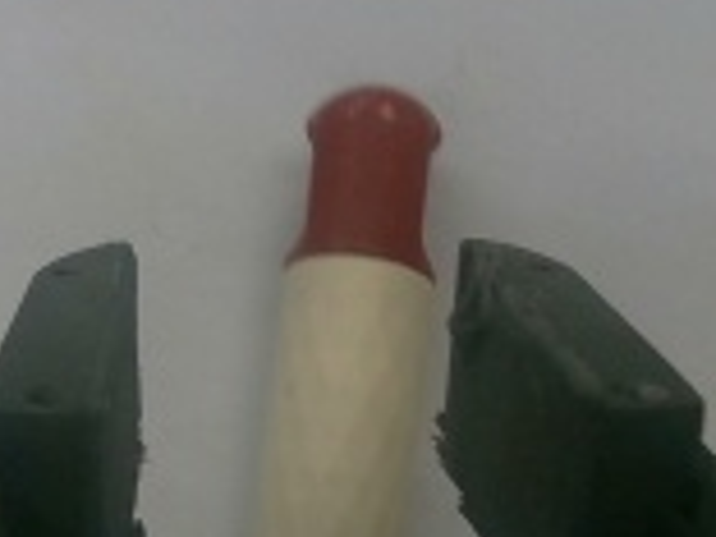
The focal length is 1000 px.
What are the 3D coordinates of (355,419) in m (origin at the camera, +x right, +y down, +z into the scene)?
(-0.001, 0.021, 0.140)

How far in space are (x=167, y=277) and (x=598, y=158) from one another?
75mm

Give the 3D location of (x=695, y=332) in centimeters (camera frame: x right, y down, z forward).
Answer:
(5.2, 1.0, 16.5)

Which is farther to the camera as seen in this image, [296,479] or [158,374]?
[158,374]

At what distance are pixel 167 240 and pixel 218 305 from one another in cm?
1.5

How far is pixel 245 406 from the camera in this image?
0.159m

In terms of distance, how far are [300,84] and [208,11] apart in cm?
2.3

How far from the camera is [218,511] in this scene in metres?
0.153

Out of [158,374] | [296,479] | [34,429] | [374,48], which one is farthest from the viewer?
[374,48]

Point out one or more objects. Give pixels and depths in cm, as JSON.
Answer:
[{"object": "brush handle", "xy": [332, 493], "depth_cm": 13.6}, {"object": "red cap", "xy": [369, 176], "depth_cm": 15.2}]

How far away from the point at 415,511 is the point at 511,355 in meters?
0.073

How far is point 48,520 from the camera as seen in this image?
74 mm

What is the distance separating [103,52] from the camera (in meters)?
0.180

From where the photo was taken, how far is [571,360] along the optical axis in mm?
81

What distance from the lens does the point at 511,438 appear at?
87mm

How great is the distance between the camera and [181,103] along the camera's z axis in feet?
0.582

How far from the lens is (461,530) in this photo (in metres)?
0.153

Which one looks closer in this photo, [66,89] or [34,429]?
[34,429]
